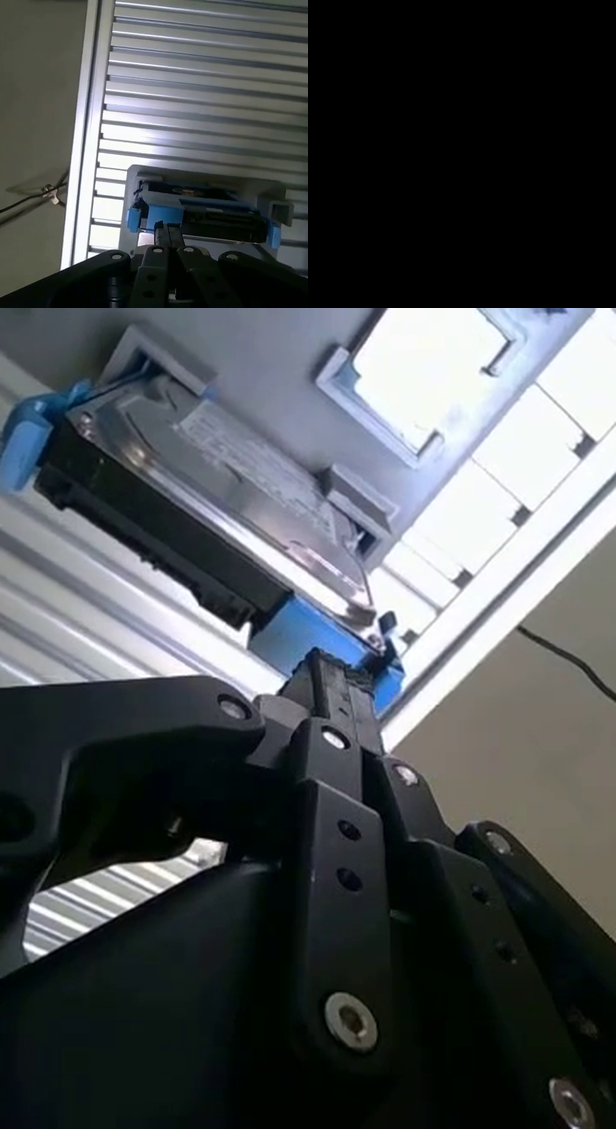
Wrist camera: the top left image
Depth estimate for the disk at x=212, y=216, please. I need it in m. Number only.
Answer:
0.195
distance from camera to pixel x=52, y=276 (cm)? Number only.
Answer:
8.4
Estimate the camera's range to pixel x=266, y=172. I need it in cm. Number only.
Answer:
34.6
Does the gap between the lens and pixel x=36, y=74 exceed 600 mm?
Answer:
Yes
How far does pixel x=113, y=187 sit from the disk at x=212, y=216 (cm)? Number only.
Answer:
18.2
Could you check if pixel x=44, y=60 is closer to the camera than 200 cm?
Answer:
Yes
